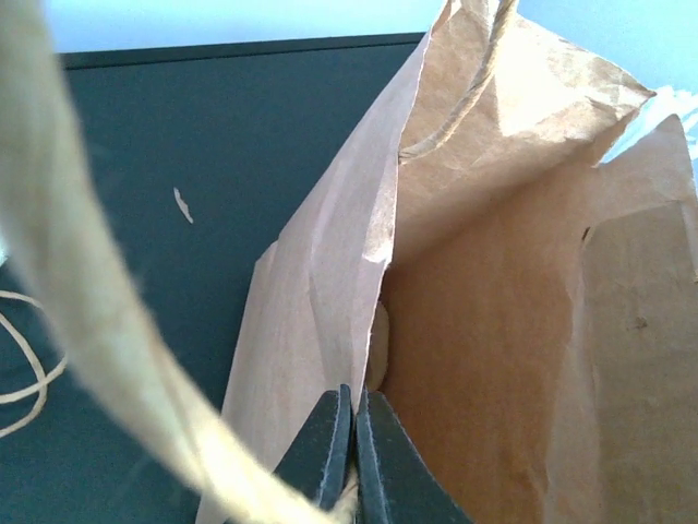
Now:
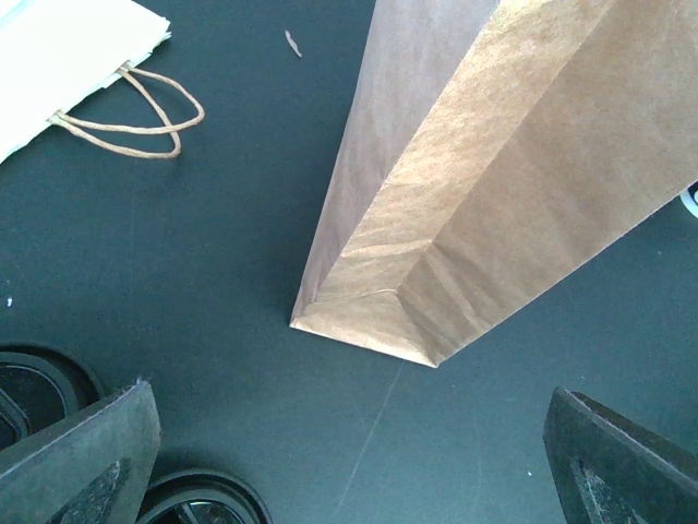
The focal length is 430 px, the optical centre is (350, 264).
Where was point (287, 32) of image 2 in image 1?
[176, 190]
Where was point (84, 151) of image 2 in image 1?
out of view
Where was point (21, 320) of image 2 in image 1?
out of view
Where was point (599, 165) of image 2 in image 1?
out of view
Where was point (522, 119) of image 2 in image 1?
out of view
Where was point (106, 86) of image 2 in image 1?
out of view
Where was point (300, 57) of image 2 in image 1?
[191, 223]
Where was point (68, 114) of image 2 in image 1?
out of view
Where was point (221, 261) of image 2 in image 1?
out of view
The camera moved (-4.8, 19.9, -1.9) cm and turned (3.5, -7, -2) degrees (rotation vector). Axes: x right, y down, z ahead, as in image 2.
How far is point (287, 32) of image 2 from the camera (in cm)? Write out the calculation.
Same point in image 1: (176, 190)
Lens distortion: small
Corrected for the turn = (176, 190) rotated by (-3.5, 7, 2) degrees = (238, 214)
Parallax in y = 214 - 32 = 182 px
Pixels from centre = 214 - 264 = -50 px
Depth = (focal length · move down - pixels from centre · move ahead) / parallax = (430 · 19.9 - (-50) · (-1.9)) / 182 = (8557 - 95) / 182 = 8462 / 182 = 46.5 cm
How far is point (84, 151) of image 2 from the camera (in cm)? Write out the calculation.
Same point in image 1: out of view, so can't triangulate
Depth ≈ 32.6 cm
